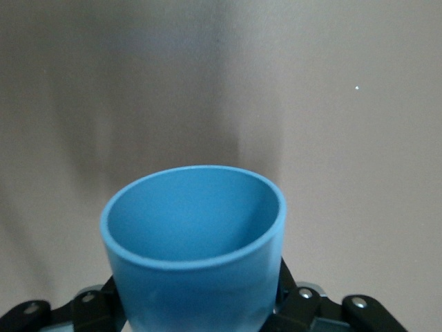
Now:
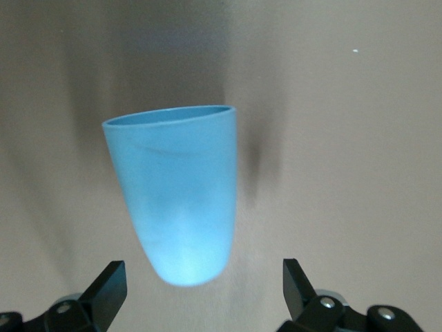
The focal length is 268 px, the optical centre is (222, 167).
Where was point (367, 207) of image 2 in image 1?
[376, 250]
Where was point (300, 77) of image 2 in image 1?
[301, 116]
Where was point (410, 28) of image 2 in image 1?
[411, 64]
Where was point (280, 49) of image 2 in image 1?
[279, 87]
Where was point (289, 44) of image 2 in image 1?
[289, 82]
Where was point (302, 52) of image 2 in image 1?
[302, 90]
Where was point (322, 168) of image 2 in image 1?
[327, 210]
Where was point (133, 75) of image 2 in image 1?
[122, 117]
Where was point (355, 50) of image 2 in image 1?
[356, 87]
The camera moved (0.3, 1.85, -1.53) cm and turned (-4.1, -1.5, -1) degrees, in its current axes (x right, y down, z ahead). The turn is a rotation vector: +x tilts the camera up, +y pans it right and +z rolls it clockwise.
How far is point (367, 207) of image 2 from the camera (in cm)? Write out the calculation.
In image 1: (376, 250)
Lens distortion: small
Corrected for the turn = (376, 250) rotated by (4.1, 1.5, 1) degrees = (381, 233)
Parallax in y = 233 − 207 = 26 px
Pixels from centre = 233 − 167 = 66 px
Depth = (focal length × move down − pixels from centre × move ahead) ÷ parallax = (268 × 1.85 − 66 × (-1.53)) ÷ 26 = (495.8 − (-100.98)) ÷ 26 = 596.78 ÷ 26 = 23.0 cm
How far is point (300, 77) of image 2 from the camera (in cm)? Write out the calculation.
In image 1: (301, 116)
Lens distortion: small
Corrected for the turn = (301, 116) rotated by (4.1, 1.5, 1) degrees = (311, 97)
Parallax in y = 97 − 77 = 20 px
Pixels from centre = 97 − 167 = -70 px
Depth = (focal length × move down − pixels from centre × move ahead) ÷ parallax = (268 × 1.85 − (-70) × (-1.53)) ÷ 20 = (495.8 − 107.1) ÷ 20 = 388.7 ÷ 20 = 19.4 cm
